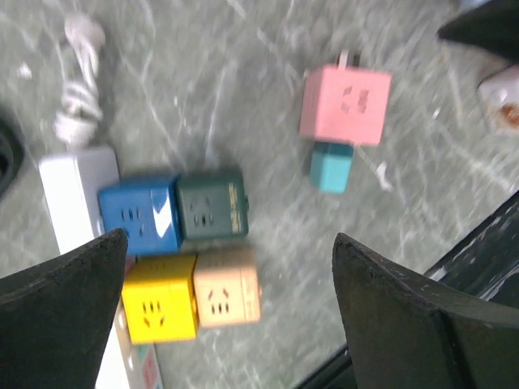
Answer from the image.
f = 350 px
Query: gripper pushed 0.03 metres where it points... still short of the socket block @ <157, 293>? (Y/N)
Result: Y.
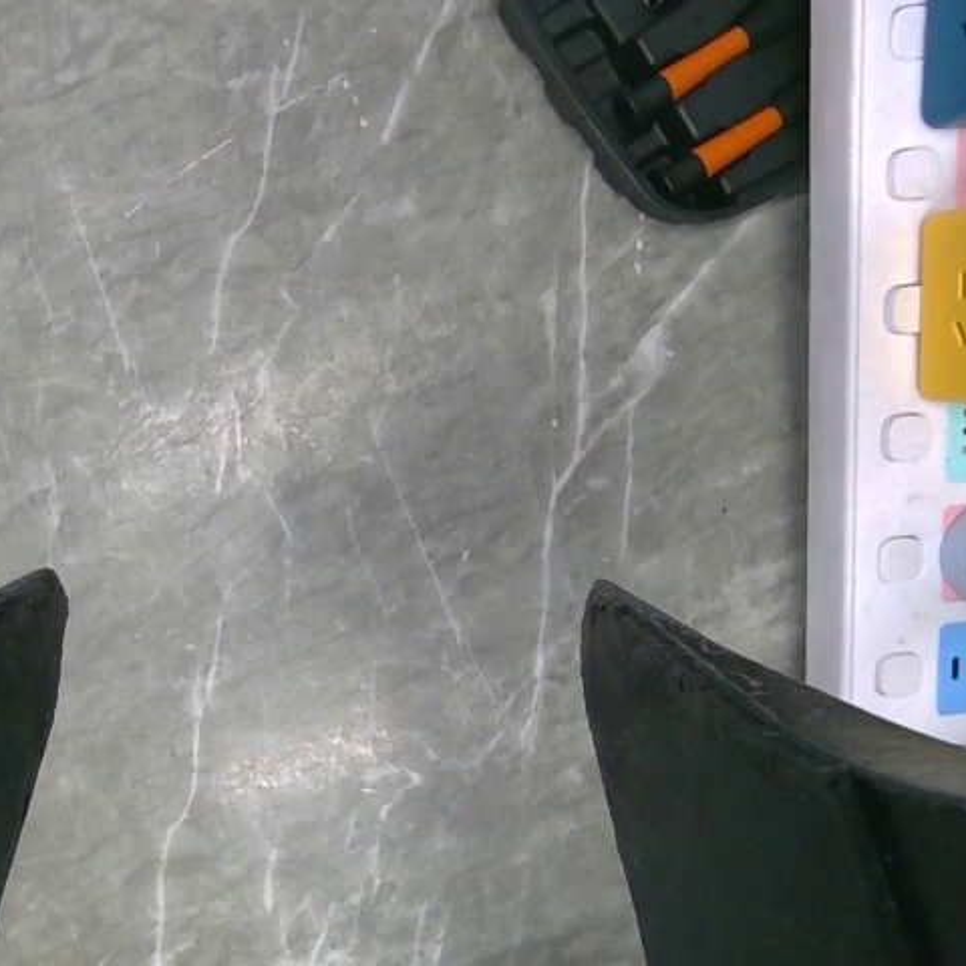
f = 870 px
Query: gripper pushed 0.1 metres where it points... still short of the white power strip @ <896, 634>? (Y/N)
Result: N.
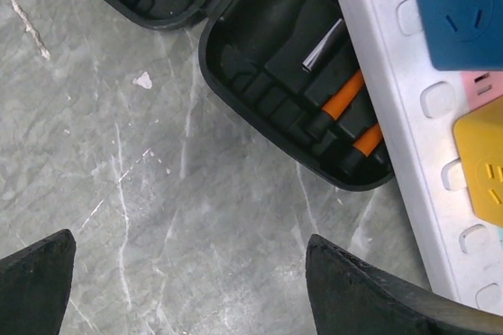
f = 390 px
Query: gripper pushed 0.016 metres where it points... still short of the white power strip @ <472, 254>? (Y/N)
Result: Y.
